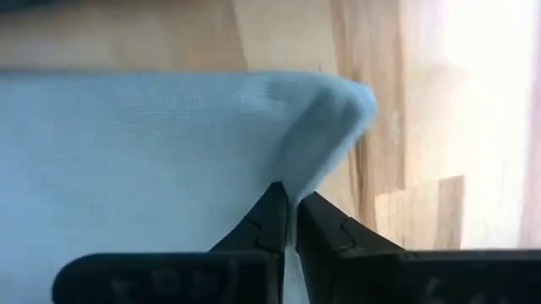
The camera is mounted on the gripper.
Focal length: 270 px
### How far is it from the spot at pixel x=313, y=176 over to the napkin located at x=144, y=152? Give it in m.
0.068

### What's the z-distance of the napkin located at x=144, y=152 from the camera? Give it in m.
0.107

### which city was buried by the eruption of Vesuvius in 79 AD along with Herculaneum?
Pompeii

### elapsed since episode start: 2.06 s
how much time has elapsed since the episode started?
2.06 s

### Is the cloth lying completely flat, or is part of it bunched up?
Part of it is bunched up, with a raised fold at the gripper tips.

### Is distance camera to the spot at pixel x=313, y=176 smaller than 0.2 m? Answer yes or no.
yes

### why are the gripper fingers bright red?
They aren't, they're black.

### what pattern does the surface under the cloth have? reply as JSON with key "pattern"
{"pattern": "wood grain"}

